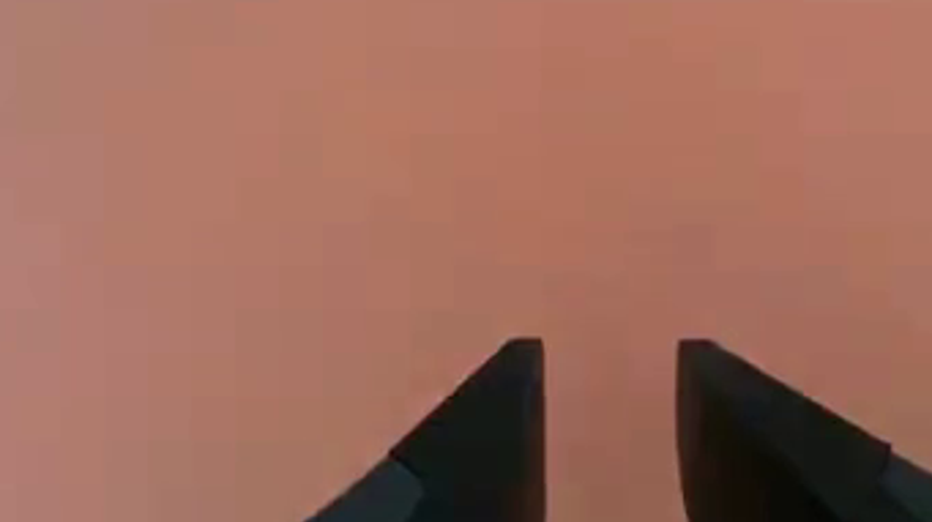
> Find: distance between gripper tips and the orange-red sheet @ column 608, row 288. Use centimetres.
3.3 cm.
